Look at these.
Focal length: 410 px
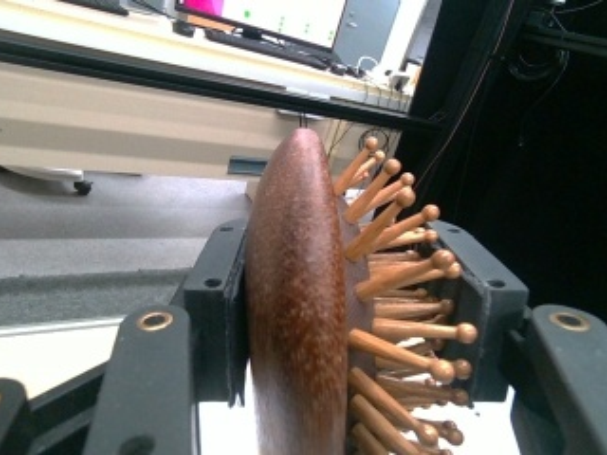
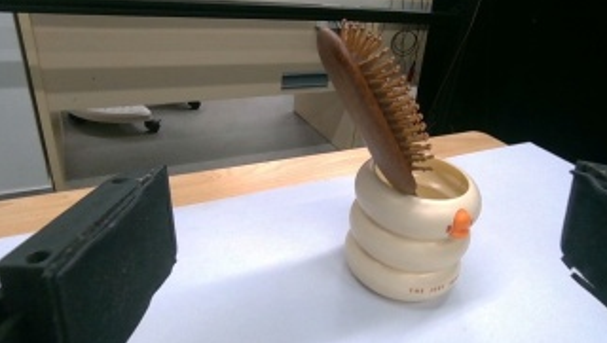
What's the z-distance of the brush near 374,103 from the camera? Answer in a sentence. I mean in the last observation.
From where the picture was taken, the brush near 374,103 is about 25.0 centimeters away.

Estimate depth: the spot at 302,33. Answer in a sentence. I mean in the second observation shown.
The z-distance from the camera to the spot at 302,33 is 152.1 centimeters.

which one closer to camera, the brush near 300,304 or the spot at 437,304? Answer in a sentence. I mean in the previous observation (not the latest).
When the brush near 300,304 and the spot at 437,304 are compared by distance to the camera, the closer is the brush near 300,304.

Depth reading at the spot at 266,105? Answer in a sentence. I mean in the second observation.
The spot at 266,105 appears at a camera distance of 234.4 centimeters.

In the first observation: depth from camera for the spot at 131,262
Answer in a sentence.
Along the camera's viewing axis, the spot at 131,262 is 138.5 centimeters out.

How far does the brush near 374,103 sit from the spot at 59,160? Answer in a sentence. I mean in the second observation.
From the spot at 59,160 to the brush near 374,103 it is 142.0 centimeters.

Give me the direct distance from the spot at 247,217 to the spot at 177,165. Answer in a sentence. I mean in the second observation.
The spot at 247,217 and the spot at 177,165 sit about 133.5 centimeters from each other.

